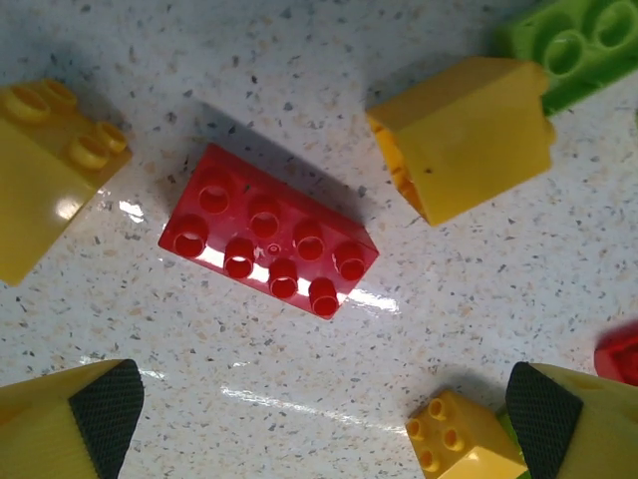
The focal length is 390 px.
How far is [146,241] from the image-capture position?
0.135m

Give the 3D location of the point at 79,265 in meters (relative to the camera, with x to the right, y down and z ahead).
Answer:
(-0.084, 0.009, 0.135)

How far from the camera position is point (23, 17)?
0.334 ft

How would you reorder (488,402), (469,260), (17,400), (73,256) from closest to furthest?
1. (17,400)
2. (73,256)
3. (469,260)
4. (488,402)

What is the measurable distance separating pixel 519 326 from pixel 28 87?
202 millimetres

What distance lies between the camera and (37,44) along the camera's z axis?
105mm

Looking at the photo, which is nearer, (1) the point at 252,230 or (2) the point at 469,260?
(1) the point at 252,230

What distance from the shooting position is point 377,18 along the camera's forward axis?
0.374ft

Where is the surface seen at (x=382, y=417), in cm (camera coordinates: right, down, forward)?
(3.2, 9.0, 19.5)

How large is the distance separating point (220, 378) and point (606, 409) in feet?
0.462

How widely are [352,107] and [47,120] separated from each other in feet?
0.275

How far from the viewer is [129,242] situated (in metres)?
0.134

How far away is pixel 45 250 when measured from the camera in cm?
9.9

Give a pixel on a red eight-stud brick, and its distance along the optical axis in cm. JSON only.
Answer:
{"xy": [270, 245], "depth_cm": 12.2}

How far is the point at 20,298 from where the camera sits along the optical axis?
0.138 m

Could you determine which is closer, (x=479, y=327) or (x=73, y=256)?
(x=73, y=256)

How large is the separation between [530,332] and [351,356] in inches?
3.44

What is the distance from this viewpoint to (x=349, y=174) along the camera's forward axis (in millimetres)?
135
